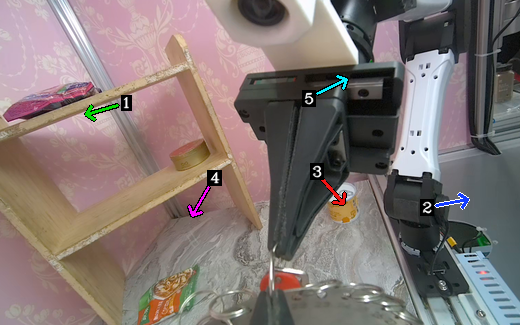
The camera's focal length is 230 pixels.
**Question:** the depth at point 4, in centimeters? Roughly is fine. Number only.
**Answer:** 87

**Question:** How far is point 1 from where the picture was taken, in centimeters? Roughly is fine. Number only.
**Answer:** 72

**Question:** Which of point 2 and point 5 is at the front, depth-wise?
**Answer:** point 5

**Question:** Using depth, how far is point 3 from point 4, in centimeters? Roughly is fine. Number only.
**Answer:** 56

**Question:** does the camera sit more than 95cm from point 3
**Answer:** no

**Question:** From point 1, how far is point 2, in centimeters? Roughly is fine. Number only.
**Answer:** 100

